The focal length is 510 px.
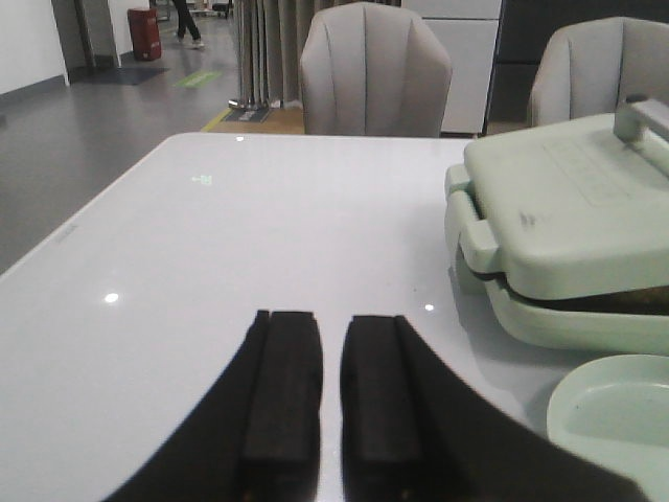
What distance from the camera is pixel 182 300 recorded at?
1.491ft

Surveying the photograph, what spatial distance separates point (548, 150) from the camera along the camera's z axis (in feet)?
1.57

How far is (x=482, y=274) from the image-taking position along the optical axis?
15.33 inches

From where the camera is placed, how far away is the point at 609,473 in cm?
6.2

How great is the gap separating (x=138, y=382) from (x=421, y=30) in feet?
5.04

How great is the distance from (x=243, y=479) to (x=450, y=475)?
2.7 cm

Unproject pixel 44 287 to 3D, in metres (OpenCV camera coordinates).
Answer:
(-0.266, 0.054, 0.472)

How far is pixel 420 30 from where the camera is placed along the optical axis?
5.405ft

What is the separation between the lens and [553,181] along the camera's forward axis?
0.42m

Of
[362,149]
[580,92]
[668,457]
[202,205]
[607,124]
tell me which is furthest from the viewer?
[580,92]

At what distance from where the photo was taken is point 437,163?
78.3 cm

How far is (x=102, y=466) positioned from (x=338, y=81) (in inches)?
59.05

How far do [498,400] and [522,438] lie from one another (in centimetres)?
30.8

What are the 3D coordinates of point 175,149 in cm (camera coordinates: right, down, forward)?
(-26.0, -12.8, 83.5)

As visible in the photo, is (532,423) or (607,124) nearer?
(532,423)

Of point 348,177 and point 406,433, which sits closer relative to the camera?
point 406,433

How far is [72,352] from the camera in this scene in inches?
15.48

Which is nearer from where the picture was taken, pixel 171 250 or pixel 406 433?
pixel 406 433

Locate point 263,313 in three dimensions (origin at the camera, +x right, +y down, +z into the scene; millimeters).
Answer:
(-17, 20, 121)

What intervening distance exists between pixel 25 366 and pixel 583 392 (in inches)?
15.53

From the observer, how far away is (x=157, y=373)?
0.37 metres

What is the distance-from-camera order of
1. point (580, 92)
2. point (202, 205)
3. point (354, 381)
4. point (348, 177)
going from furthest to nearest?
1. point (580, 92)
2. point (348, 177)
3. point (202, 205)
4. point (354, 381)

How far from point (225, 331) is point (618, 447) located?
0.29 metres
